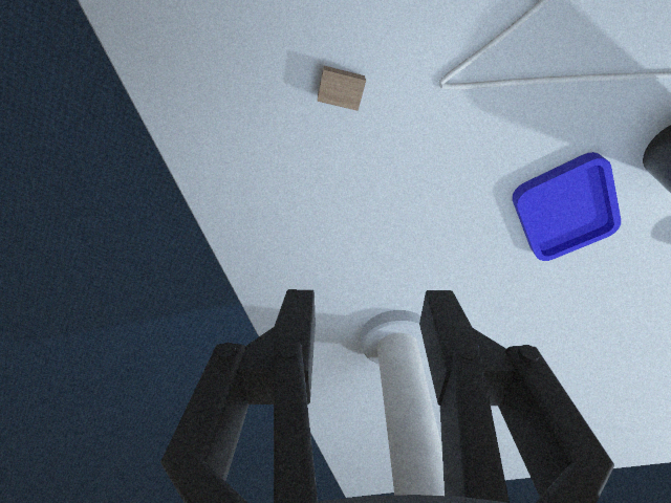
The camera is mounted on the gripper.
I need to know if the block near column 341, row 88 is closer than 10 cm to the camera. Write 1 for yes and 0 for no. 0
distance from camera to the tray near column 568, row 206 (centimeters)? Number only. 37.9
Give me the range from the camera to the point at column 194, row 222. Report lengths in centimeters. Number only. 143.5
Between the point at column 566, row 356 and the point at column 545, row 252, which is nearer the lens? point at column 545, row 252
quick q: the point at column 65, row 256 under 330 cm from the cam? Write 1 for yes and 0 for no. 1
